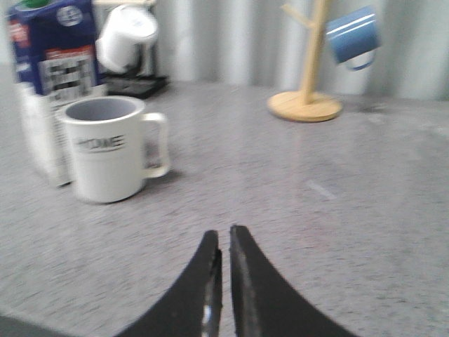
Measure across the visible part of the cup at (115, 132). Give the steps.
Actual size ≈ 11.2 cm
Edge pixels: (108, 96), (129, 195)
Apparent size = √((129 − 108)² + (195 − 96)²) = 101 px
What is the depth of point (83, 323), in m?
0.24
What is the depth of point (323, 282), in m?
0.27
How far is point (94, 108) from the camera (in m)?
0.38
